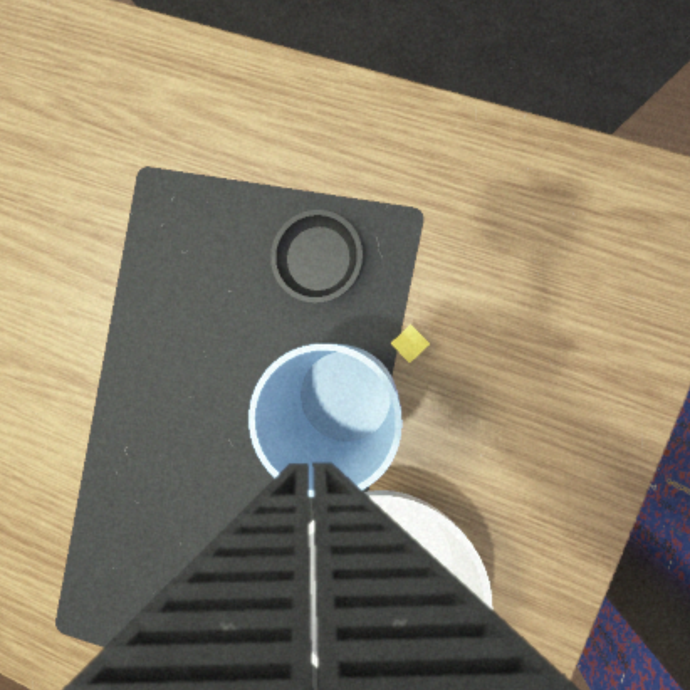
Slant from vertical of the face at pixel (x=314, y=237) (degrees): 89°
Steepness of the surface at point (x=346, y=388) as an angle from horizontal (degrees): 0°
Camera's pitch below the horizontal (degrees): 84°
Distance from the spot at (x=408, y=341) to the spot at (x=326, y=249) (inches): 4.0 inches
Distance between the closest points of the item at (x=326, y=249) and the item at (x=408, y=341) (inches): 2.1 inches
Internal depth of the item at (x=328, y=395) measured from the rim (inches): 4.9 inches
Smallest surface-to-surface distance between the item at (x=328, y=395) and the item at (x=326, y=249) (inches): 1.5 inches
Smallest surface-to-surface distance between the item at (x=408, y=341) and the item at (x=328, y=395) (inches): 0.6 inches
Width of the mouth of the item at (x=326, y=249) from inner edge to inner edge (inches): 2.6 inches
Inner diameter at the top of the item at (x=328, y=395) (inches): 3.1 inches
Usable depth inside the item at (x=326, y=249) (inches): 0.5 inches
